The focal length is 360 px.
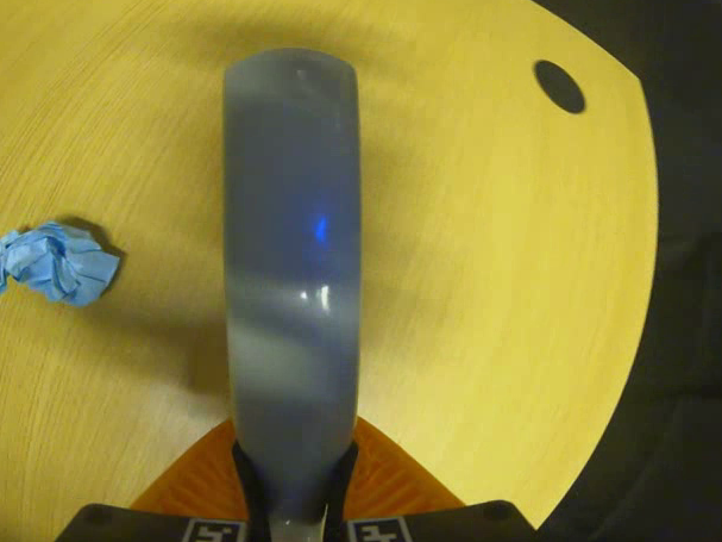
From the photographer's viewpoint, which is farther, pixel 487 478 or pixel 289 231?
pixel 487 478

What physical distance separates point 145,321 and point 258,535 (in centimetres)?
12.6

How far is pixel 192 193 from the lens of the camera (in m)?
0.15

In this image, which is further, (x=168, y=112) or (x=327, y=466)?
(x=168, y=112)

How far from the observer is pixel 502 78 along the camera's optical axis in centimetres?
23.3

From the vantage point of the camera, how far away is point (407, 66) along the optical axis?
202 millimetres

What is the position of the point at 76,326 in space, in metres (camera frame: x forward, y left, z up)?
(0.132, 0.136, -0.030)

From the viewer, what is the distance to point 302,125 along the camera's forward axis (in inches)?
3.31

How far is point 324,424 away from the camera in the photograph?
95 millimetres

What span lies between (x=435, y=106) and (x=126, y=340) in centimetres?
23.5

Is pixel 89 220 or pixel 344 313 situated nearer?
pixel 344 313

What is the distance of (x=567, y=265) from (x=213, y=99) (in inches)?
10.43

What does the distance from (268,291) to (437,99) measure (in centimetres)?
19.6

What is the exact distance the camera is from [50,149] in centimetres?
12.9

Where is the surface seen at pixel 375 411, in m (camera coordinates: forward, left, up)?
(0.182, -0.011, -0.085)

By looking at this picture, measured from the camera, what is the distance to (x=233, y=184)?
87mm

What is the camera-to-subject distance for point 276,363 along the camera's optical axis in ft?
0.29

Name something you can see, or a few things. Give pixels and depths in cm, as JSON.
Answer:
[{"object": "broom", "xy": [289, 249], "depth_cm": 8.6}]
